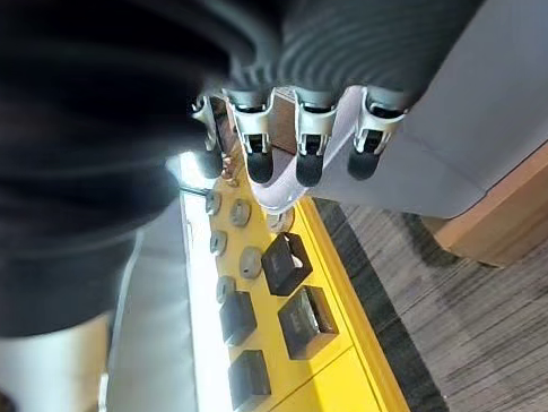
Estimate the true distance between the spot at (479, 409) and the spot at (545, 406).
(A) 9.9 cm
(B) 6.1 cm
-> (A)
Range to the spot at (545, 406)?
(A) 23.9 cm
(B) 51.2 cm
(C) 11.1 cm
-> (B)
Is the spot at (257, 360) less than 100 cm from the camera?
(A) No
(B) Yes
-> (B)
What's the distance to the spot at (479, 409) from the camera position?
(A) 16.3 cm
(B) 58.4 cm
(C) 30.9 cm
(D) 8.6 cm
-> (B)
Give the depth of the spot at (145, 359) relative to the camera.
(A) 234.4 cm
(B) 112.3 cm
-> (B)
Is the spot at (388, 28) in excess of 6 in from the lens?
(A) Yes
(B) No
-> (B)
